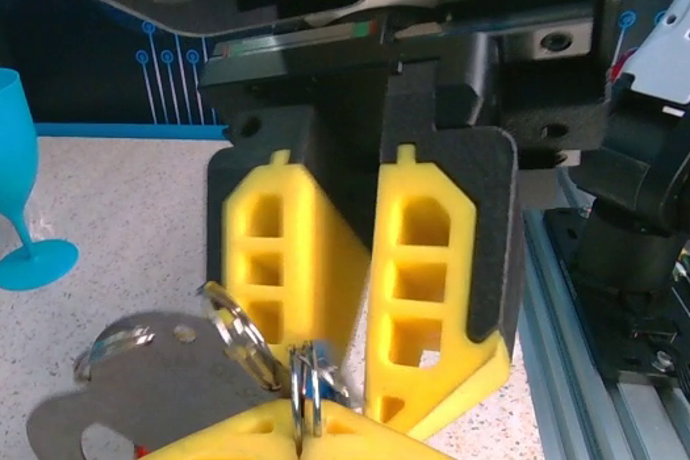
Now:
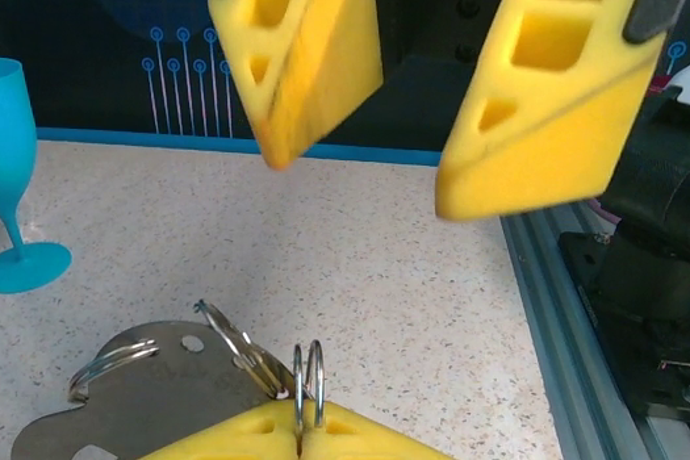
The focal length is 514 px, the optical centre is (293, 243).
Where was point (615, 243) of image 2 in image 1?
[592, 221]
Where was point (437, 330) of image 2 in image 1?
hidden
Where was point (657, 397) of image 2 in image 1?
[628, 364]
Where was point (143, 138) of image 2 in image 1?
[142, 130]
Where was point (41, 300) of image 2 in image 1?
[52, 295]
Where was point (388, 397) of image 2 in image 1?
hidden
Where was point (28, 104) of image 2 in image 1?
[27, 112]
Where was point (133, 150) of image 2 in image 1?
[132, 143]
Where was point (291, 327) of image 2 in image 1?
hidden
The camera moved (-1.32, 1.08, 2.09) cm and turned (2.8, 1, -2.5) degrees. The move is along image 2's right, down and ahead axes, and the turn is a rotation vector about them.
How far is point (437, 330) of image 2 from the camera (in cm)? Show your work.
Match in image 1: hidden, so can't triangulate
Estimated depth ≈ 36.6 cm
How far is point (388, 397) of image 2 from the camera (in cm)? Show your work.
Match in image 1: hidden, so can't triangulate
Estimated depth ≈ 31.6 cm
